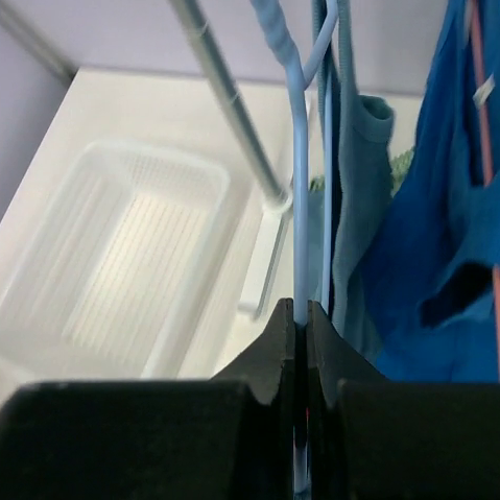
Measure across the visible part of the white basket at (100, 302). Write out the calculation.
True size ≈ 25.4 cm
Edge pixels: (36, 234), (200, 303)
Apparent size = √((200 - 36)² + (303 - 234)²) = 178 px
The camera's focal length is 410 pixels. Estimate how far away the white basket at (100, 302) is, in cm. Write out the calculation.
Depth = focal length · true size / apparent size = 410 · 25.4 / 178 = 58.5 cm
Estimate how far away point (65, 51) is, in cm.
78.9
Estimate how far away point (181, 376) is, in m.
0.577
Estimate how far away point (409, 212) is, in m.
0.570
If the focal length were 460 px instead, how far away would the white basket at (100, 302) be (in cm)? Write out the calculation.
Depth = focal length · true size / apparent size = 460 · 25.4 / 178 = 65.6 cm
